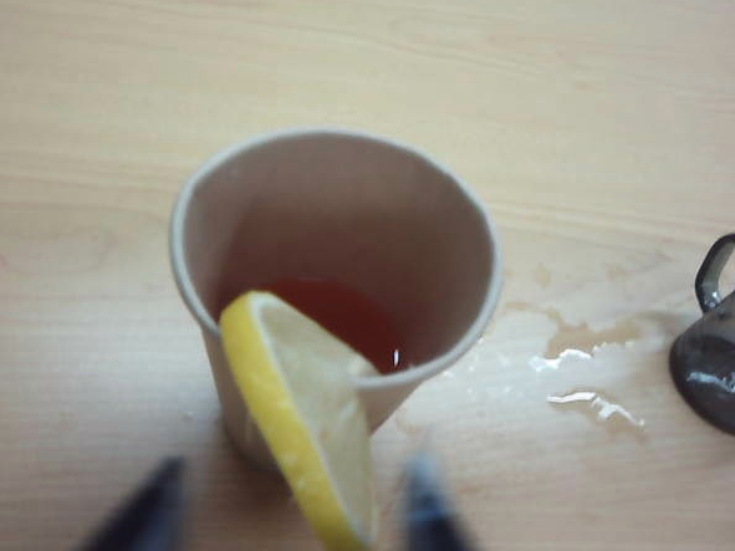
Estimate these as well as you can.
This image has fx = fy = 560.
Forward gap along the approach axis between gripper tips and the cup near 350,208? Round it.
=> 9 centimeters.
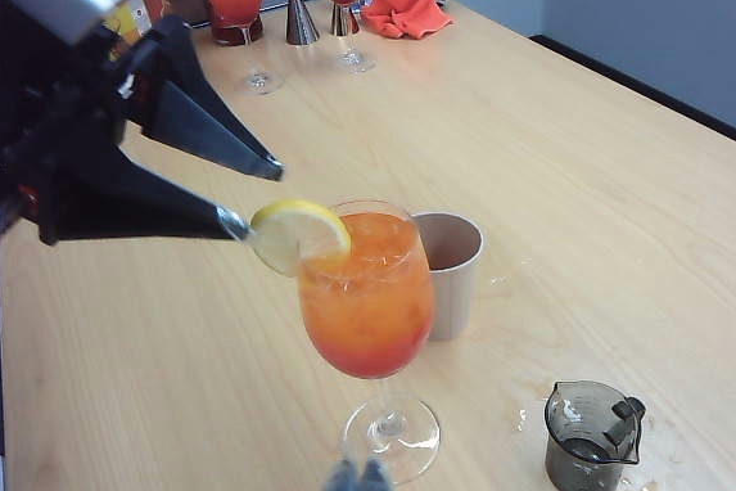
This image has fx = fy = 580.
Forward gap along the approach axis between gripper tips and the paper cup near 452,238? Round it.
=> 37 centimeters.
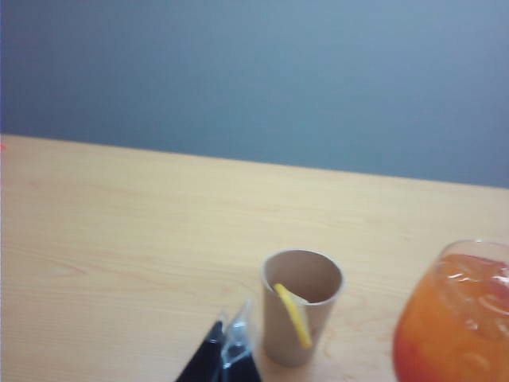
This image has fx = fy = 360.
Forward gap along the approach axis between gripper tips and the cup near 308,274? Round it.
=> 21 centimeters.
